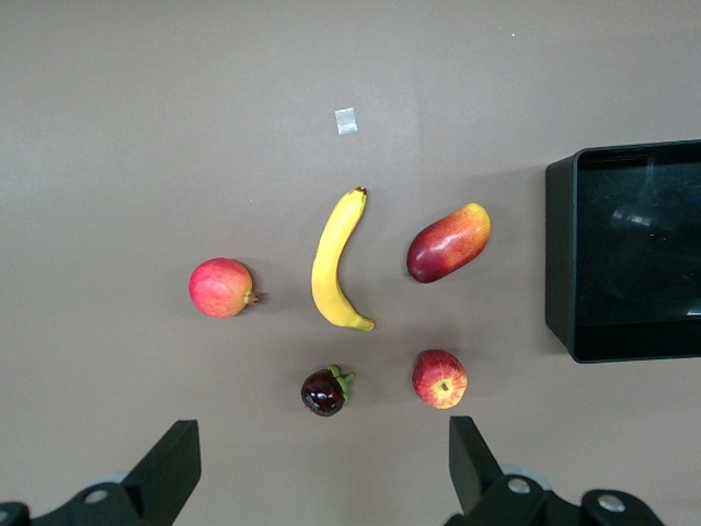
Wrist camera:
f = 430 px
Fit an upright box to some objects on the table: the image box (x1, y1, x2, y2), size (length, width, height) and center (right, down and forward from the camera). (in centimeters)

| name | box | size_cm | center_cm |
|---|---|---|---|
| red apple | [189, 258, 257, 318] | [7.2, 7.0, 6.8] | [-16.0, 2.7, 55.1] |
| yellow banana | [311, 187, 376, 331] | [18.5, 7.5, 3.3] | [-1.2, -0.2, 55.6] |

